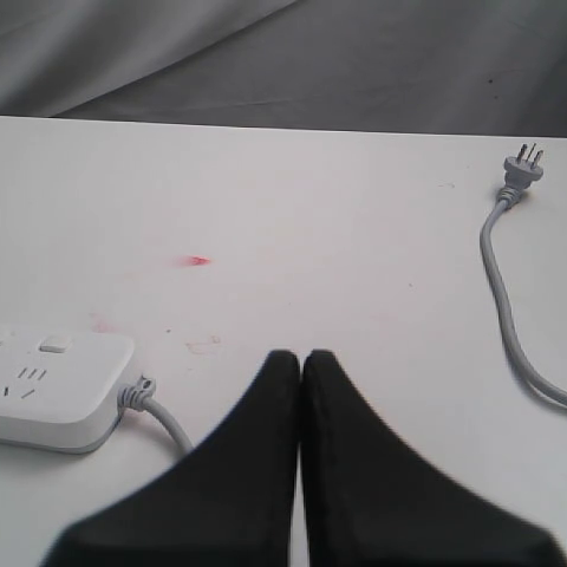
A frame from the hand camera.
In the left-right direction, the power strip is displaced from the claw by 0.140 m left.
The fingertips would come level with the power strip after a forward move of 0.177 m.
